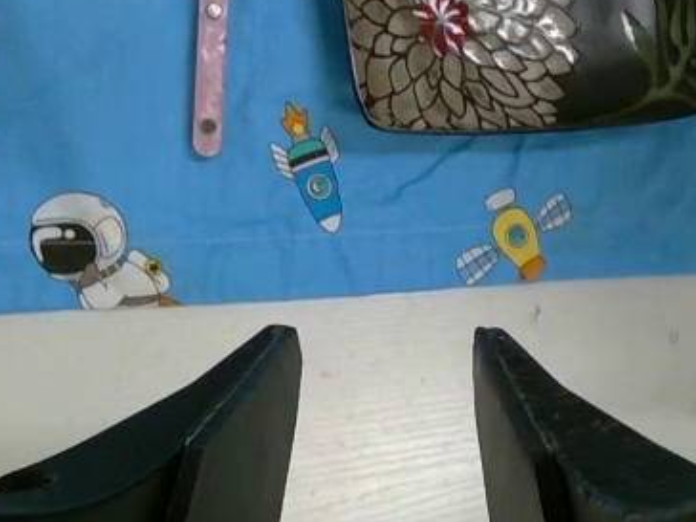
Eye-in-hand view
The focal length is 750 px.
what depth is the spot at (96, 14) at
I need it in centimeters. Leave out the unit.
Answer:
29.6
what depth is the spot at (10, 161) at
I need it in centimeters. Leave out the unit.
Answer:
29.1
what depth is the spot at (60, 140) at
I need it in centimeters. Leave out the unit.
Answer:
29.5
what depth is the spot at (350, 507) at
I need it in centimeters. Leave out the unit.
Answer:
34.3
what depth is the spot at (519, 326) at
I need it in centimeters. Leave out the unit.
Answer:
36.3
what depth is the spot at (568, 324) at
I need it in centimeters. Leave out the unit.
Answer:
37.2
